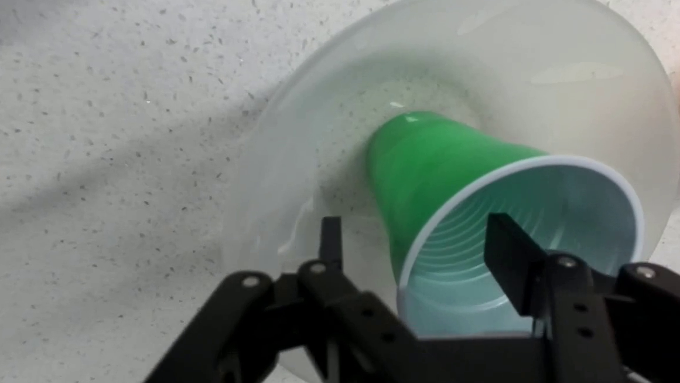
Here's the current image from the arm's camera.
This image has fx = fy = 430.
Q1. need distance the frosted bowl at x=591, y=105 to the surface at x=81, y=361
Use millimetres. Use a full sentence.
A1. The distance separating the frosted bowl at x=591, y=105 and the surface at x=81, y=361 is roughly 365 mm.

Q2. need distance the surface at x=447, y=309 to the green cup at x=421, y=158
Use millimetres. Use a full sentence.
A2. The distance separating the surface at x=447, y=309 and the green cup at x=421, y=158 is roughly 68 mm.

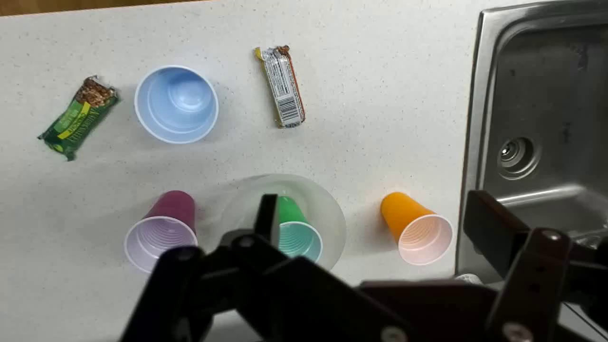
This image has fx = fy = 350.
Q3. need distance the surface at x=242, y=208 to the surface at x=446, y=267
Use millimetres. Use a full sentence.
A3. The distance separating the surface at x=242, y=208 and the surface at x=446, y=267 is roughly 448 mm.

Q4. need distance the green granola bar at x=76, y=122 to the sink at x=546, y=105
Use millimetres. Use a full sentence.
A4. The distance separating the green granola bar at x=76, y=122 and the sink at x=546, y=105 is roughly 879 mm.

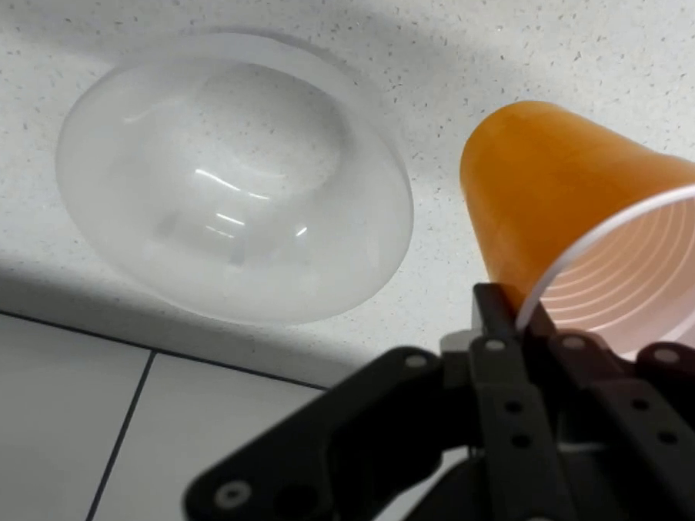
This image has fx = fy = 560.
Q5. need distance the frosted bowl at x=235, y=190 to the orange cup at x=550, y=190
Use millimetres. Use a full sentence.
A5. The distance separating the frosted bowl at x=235, y=190 and the orange cup at x=550, y=190 is roughly 300 mm.

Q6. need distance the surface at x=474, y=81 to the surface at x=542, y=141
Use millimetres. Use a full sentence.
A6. The distance separating the surface at x=474, y=81 and the surface at x=542, y=141 is roughly 182 mm.

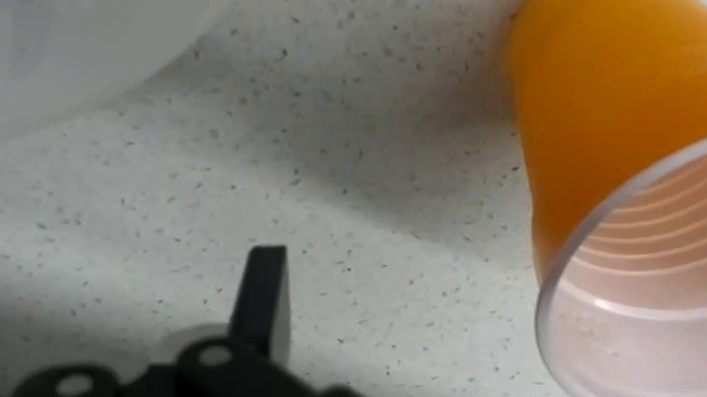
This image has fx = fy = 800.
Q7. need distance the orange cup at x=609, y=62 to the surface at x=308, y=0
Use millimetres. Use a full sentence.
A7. The distance separating the orange cup at x=609, y=62 and the surface at x=308, y=0 is roughly 101 mm.

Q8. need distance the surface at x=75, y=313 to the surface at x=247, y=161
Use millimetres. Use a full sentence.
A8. The distance separating the surface at x=75, y=313 and the surface at x=247, y=161 is roughly 112 mm.

